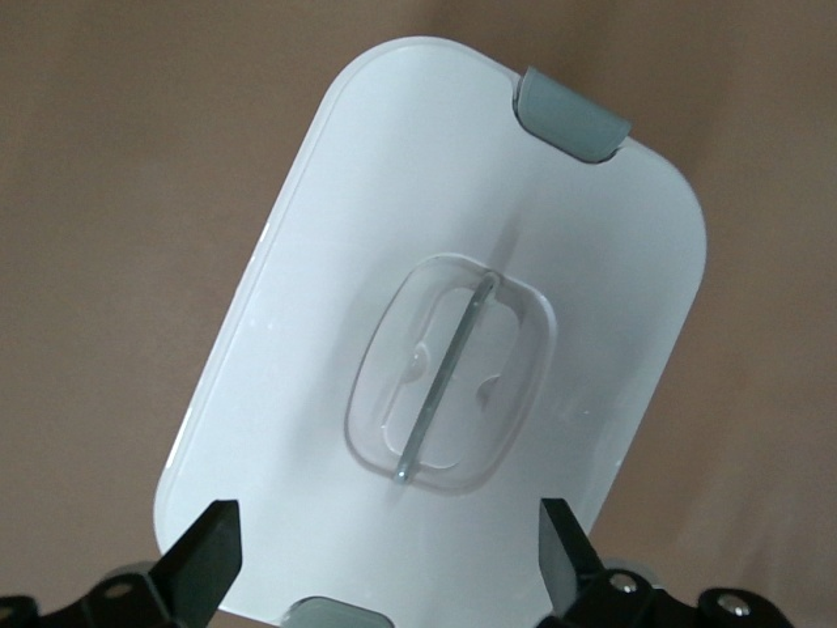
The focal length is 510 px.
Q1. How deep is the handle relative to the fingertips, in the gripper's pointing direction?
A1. 0.118 m

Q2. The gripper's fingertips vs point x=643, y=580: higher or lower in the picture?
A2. higher

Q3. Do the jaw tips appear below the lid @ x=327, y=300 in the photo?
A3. yes

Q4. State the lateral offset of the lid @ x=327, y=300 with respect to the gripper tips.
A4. 0.038 m left

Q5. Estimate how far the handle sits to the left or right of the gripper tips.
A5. 0.023 m right

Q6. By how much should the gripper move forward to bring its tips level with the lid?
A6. 0.101 m

